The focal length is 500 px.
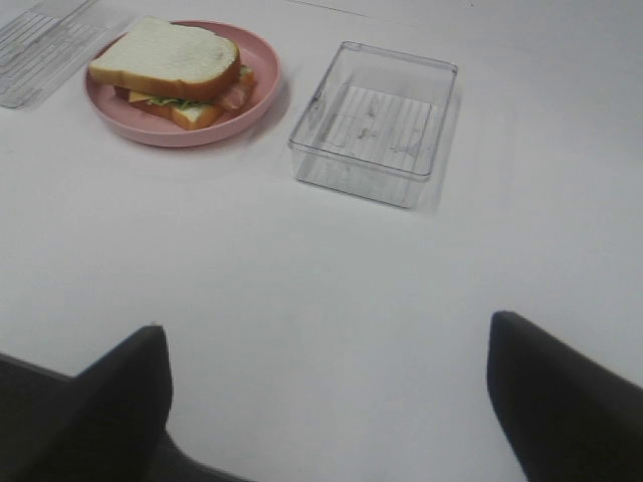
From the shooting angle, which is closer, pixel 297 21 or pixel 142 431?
pixel 142 431

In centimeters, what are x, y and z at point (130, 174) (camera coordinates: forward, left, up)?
(47.6, 18.1, 4.6)

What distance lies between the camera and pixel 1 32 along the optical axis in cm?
61.0

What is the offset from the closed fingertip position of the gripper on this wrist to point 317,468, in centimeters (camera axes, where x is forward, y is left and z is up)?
(20.1, 0.3, -12.5)

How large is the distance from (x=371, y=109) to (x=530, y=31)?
0.29m

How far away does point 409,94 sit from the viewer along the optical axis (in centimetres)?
57.8

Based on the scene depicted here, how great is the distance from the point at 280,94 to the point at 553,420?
0.52 m

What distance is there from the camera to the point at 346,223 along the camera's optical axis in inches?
17.85

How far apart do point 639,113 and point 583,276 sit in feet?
0.88

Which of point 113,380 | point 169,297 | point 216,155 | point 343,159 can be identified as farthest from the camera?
point 216,155

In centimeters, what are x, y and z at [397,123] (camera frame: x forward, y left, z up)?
(55.0, -8.3, 10.9)

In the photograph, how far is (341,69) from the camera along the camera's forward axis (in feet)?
1.88

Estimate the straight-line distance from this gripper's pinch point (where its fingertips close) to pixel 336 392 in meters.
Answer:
0.25

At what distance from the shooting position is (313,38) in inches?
25.29

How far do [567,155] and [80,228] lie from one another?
0.48 metres

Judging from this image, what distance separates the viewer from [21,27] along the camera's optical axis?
0.62 meters

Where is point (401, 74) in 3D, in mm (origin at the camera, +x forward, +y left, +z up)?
(565, -89, 166)

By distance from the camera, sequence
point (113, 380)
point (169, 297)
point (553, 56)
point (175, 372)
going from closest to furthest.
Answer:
point (113, 380) < point (175, 372) < point (169, 297) < point (553, 56)

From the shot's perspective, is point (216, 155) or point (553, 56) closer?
point (216, 155)

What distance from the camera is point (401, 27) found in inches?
26.44

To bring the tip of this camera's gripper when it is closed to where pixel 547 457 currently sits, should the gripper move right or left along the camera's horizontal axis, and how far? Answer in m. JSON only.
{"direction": "right", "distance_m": 0.042}

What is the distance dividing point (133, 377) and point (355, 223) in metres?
0.36

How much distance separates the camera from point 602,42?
676mm

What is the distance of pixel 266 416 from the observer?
0.34 metres

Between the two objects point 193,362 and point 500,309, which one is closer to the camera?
point 193,362

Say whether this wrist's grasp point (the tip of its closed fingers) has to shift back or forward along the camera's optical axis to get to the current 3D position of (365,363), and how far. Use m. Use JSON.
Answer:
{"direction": "forward", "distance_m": 0.248}

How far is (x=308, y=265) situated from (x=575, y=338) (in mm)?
215
